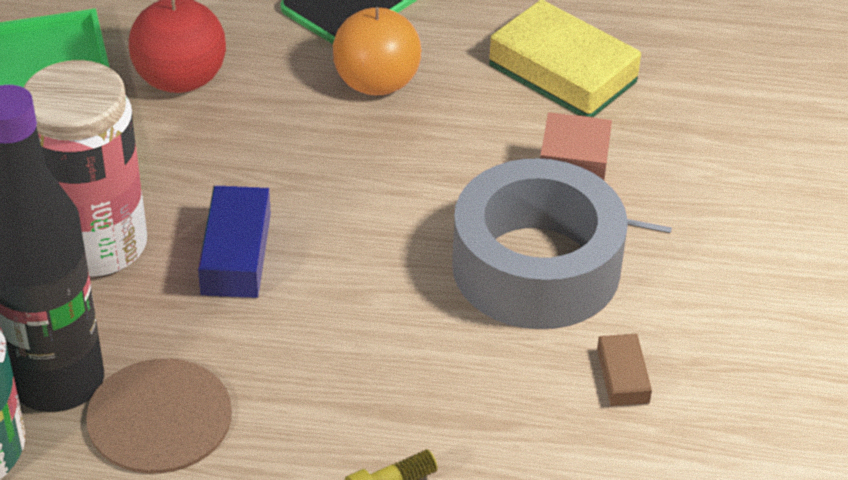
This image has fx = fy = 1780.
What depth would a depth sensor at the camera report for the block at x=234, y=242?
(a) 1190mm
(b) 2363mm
(a)
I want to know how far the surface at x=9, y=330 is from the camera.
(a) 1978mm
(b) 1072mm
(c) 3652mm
(b)
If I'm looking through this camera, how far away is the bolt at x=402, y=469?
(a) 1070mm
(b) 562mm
(a)
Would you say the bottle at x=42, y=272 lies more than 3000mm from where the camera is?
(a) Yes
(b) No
(b)
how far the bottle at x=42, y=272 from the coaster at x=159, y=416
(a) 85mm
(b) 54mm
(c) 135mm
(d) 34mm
(c)
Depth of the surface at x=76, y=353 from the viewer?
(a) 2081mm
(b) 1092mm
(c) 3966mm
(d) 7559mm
(b)
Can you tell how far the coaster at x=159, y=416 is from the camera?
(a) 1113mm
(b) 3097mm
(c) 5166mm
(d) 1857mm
(a)
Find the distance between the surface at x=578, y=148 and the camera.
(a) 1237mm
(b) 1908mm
(a)
